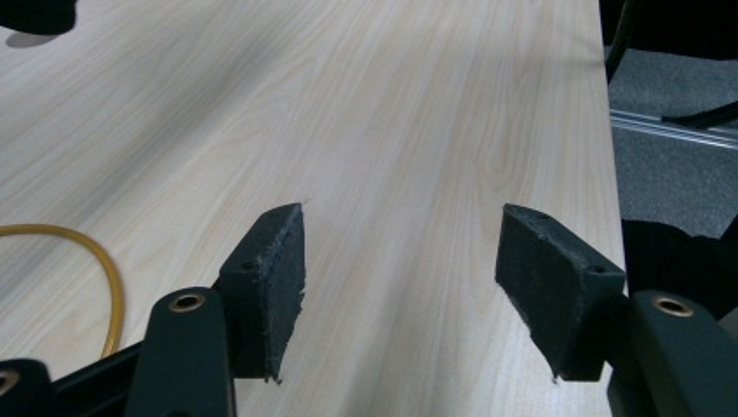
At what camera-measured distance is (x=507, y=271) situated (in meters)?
0.105

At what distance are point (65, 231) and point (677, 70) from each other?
1924 millimetres

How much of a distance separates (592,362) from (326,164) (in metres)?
0.195

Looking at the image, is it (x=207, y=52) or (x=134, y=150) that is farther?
(x=207, y=52)

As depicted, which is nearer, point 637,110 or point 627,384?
point 627,384

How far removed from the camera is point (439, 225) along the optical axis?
21.5 cm

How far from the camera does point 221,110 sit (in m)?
0.283

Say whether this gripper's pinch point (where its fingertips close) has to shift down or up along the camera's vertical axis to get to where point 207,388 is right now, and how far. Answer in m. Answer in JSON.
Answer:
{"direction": "down", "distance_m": 0.017}

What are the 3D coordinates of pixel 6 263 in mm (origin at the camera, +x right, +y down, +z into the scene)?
(-196, 29, 203)

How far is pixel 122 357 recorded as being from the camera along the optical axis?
0.064 meters

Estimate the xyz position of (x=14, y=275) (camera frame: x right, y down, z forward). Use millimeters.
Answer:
(-187, 35, 198)

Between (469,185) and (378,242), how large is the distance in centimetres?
7.0

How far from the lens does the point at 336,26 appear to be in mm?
359

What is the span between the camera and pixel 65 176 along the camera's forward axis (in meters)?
0.244

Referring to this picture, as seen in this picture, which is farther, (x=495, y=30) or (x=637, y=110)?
(x=637, y=110)

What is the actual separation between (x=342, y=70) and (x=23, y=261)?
0.244 meters

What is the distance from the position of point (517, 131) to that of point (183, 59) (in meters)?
0.285

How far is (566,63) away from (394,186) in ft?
0.662

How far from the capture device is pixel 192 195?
0.232 m

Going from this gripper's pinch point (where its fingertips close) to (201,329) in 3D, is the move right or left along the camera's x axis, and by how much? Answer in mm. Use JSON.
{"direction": "left", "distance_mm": 37}

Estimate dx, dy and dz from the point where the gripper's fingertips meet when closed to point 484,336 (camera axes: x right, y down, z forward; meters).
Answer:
(0.044, 0.052, 0.062)

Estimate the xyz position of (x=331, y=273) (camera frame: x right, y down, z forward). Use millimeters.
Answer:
(-20, 34, 197)

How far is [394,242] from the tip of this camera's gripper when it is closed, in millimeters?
95

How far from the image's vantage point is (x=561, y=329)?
0.077 m

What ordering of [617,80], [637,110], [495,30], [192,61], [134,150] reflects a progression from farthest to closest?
[617,80] → [637,110] → [495,30] → [192,61] → [134,150]

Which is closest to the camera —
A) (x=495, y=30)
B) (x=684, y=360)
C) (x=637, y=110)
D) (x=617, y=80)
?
(x=684, y=360)

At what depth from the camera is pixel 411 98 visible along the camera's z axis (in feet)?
0.944
